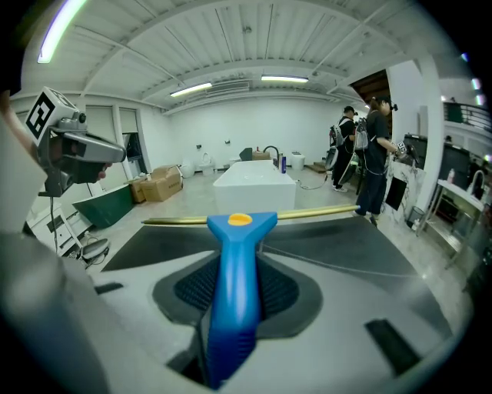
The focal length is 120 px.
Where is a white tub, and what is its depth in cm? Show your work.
Location: (251, 186)
Edges: (214, 189), (295, 184)
Apparent size = √((295 - 214)² + (189 - 184)²) = 81 px
Real size ≈ 70.7 cm
Depth = focal length × real size / apparent size = 120 × 70.7 / 81 = 104.7 cm
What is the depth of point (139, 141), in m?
2.71
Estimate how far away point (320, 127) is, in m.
3.24
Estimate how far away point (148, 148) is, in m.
2.91
